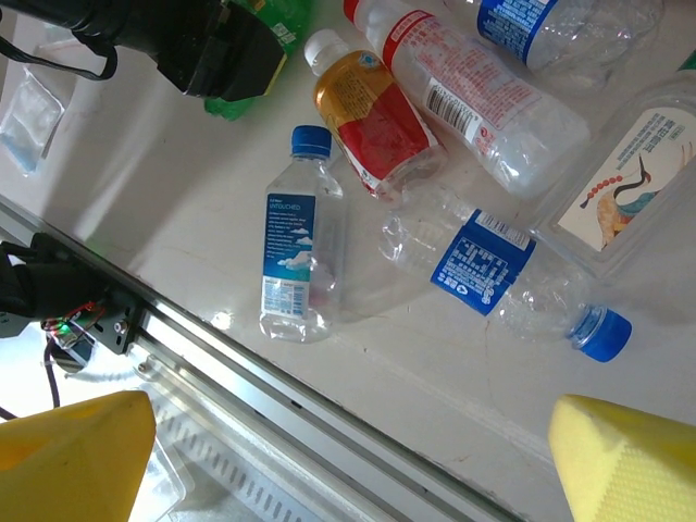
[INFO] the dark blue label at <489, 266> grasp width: 4 centimeters.
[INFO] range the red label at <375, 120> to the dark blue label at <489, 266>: 12 centimeters.
